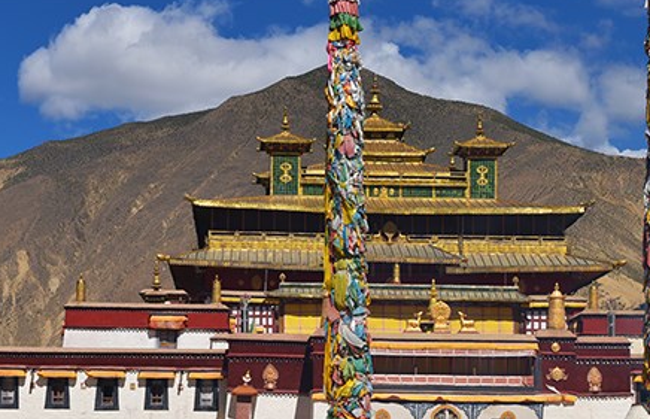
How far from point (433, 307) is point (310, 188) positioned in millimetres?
16061

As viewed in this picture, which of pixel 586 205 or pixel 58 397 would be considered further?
pixel 586 205

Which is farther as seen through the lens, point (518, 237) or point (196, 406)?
point (518, 237)

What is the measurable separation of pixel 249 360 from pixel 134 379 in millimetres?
4068

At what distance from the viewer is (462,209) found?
63077 mm

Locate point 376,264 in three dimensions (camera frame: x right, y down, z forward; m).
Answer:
(2.13, 2.28, 60.02)

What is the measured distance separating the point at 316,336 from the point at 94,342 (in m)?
13.2

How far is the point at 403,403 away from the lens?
149ft

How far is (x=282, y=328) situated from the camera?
2213 inches

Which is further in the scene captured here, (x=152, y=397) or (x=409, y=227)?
(x=409, y=227)

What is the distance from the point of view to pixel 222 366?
48337mm

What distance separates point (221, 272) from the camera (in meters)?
60.2

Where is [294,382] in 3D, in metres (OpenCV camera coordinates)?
(-1.00, 5.63, 47.18)

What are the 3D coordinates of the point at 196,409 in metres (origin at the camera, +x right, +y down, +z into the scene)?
(-4.30, 6.65, 48.26)

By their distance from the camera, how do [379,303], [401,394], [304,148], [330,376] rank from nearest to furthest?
1. [330,376]
2. [401,394]
3. [379,303]
4. [304,148]

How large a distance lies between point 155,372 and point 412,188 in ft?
67.3

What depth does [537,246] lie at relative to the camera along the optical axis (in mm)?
62796

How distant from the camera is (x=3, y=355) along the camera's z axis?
160 feet

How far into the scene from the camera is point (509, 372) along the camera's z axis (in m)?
46.8

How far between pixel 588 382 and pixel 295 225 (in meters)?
18.1

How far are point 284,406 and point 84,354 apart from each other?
23.1 ft

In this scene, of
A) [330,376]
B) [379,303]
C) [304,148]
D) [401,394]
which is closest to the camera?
[330,376]

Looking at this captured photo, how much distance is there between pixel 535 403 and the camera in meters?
45.6
